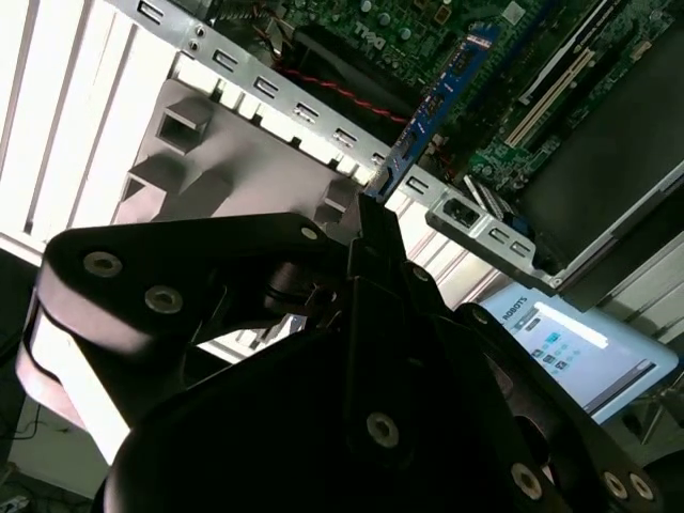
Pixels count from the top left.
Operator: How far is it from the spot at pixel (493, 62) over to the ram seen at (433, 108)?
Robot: 0.200 meters.
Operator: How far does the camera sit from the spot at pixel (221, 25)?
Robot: 0.223 meters.
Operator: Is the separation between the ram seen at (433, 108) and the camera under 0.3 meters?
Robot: Yes.
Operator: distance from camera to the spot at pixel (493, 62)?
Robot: 0.326 meters.
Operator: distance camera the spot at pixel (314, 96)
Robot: 0.209 meters.
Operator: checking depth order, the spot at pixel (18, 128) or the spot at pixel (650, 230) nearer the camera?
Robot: The spot at pixel (650, 230).
